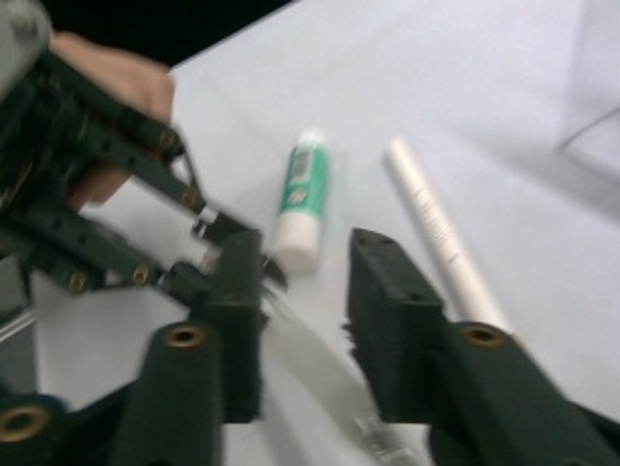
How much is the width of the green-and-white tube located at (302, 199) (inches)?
1.0
